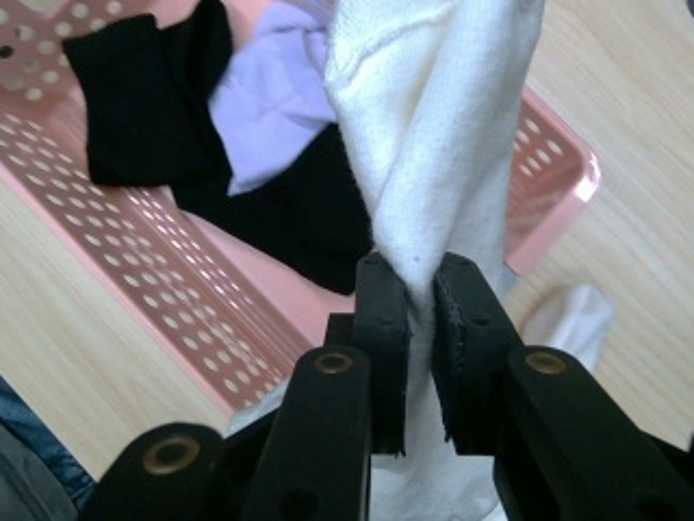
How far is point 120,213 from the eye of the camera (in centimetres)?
30.1

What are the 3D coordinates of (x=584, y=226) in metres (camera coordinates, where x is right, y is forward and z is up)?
(0.150, 0.290, 0.021)

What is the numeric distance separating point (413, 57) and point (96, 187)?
27.1 centimetres

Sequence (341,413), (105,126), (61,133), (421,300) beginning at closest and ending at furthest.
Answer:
1. (341,413)
2. (421,300)
3. (105,126)
4. (61,133)

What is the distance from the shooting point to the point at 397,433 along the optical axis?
0.267 ft

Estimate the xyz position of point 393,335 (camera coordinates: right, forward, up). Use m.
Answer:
(0.008, 0.077, -0.012)

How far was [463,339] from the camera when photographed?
0.252 feet

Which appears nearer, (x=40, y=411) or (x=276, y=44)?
(x=276, y=44)

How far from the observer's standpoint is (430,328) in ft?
0.320

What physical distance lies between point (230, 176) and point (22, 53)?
0.134 metres

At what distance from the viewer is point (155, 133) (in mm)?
294

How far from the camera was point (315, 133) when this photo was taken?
0.291 meters

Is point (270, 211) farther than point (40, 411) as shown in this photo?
No

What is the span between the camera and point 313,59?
0.292 m

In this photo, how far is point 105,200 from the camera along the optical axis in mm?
299

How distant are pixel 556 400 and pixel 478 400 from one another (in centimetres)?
1.8
